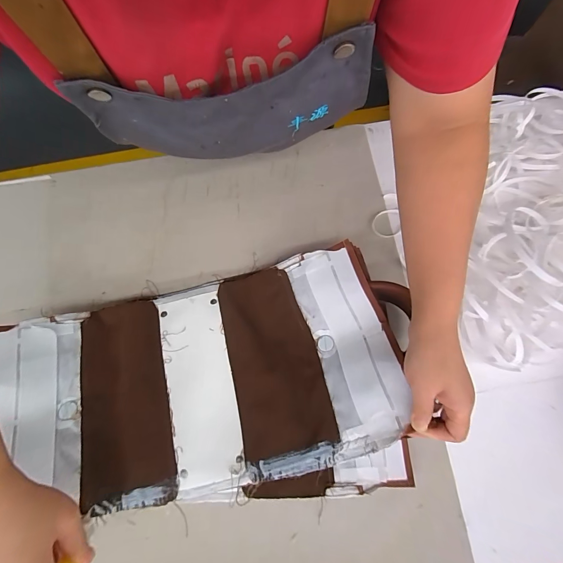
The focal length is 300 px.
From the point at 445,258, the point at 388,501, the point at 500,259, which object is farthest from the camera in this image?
the point at 500,259

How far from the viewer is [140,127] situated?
0.227 m

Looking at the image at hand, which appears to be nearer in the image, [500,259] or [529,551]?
[529,551]

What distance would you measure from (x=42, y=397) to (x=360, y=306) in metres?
0.411

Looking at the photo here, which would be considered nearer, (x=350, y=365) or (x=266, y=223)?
(x=350, y=365)

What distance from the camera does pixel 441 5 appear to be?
165 millimetres

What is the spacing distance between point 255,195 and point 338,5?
13.11 inches

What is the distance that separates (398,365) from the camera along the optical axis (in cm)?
33.9

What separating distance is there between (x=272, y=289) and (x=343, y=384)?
0.495 feet

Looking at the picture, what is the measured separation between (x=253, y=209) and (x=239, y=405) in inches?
11.51

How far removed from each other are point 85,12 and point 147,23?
33 mm

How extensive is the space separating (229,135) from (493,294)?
378 millimetres

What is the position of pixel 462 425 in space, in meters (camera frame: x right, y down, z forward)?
(0.163, 0.128, 0.284)

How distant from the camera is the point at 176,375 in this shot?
418 mm

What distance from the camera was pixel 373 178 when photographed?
0.499 m

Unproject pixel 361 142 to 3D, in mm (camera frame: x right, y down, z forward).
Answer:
(140, -245, 502)

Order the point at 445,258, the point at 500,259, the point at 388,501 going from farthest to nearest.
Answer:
1. the point at 500,259
2. the point at 388,501
3. the point at 445,258

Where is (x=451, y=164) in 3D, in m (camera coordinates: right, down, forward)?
(0.155, -0.108, 0.265)

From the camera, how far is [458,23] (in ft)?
0.568

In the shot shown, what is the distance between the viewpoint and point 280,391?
0.393 m

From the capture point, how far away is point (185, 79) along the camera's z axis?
0.653 feet

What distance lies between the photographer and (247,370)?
412 mm
